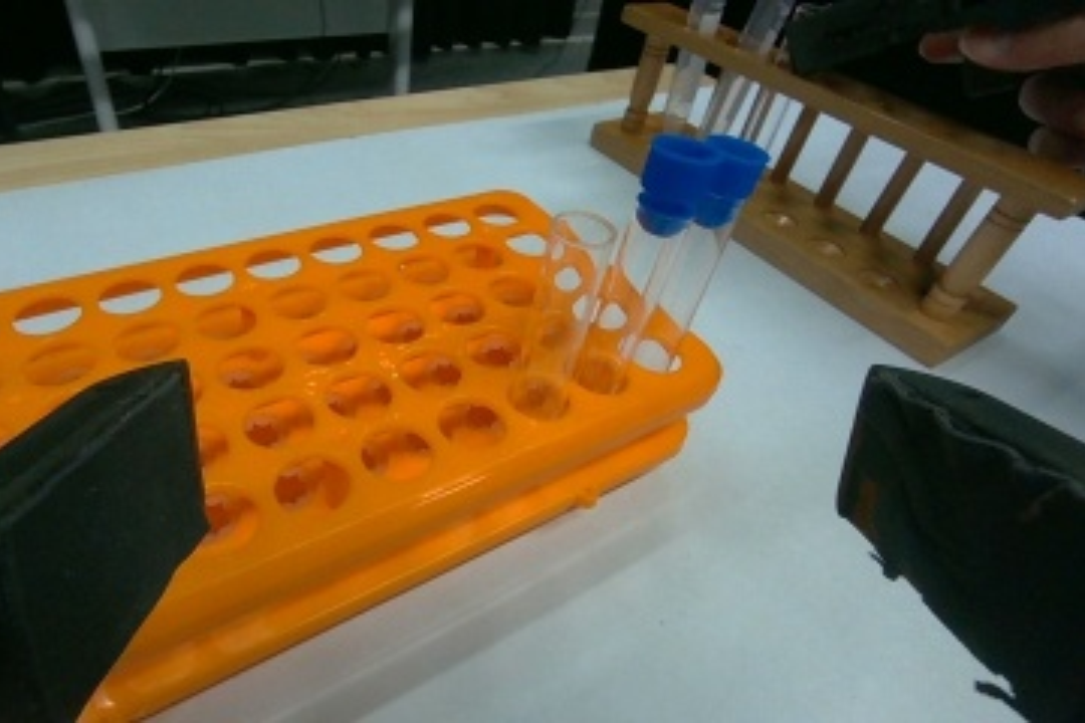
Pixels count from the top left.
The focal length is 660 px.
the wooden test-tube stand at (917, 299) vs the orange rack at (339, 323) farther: wooden test-tube stand
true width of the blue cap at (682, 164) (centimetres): 1.5
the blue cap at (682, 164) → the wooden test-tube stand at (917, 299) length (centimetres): 23.6
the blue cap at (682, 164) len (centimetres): 2.2
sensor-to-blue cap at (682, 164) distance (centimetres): 14.4
